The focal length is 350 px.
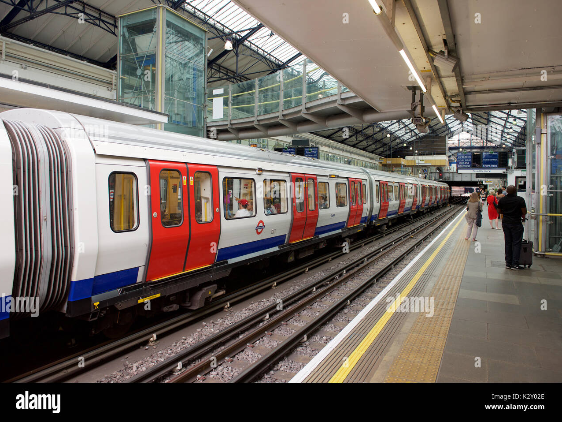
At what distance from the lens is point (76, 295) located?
4.18 metres

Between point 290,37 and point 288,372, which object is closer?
point 288,372

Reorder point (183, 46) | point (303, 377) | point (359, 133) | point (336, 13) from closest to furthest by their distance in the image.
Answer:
point (303, 377)
point (336, 13)
point (183, 46)
point (359, 133)

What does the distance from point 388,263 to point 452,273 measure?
195cm

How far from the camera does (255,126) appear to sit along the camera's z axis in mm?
19809

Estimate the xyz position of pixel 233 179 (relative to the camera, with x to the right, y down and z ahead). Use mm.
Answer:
(-905, -600, 6678)

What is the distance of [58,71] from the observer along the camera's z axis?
19330mm

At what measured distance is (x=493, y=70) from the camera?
268 inches

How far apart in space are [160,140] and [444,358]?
15.9 ft

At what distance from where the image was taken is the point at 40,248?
3868 millimetres

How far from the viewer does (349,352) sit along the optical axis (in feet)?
15.3

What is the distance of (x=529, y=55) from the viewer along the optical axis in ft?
19.8

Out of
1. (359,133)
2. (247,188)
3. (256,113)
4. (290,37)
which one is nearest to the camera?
(290,37)

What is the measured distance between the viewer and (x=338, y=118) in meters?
16.5

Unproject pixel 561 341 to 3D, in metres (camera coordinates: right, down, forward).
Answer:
(3.70, 1.73, 4.66)

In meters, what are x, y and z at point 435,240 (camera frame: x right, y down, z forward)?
(6.32, 1.19, 14.41)

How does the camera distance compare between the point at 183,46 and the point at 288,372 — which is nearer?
the point at 288,372

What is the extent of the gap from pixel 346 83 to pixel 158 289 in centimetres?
601

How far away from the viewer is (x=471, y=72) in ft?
22.9

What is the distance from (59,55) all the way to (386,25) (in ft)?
69.6

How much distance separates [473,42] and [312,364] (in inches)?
217

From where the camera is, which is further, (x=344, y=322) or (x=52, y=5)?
(x=52, y=5)
